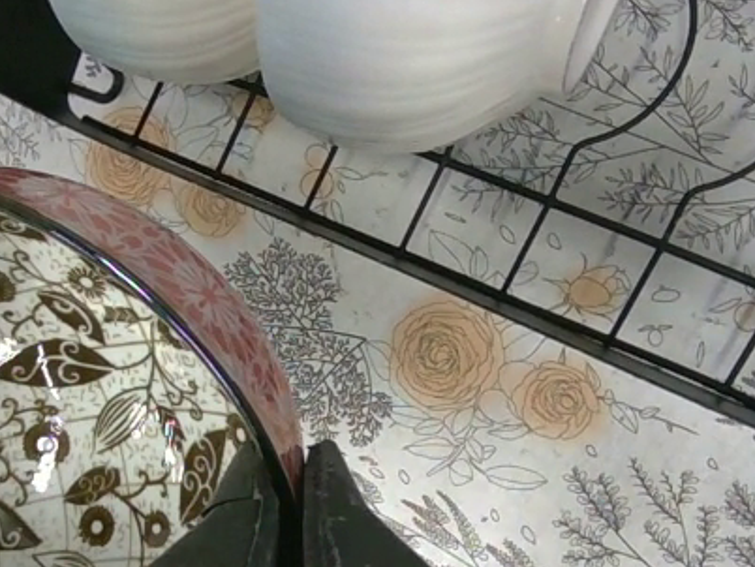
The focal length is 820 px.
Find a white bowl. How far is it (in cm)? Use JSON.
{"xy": [436, 0], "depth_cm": 17.3}
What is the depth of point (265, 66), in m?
0.196
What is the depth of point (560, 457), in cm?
27.9
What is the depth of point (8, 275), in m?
0.169
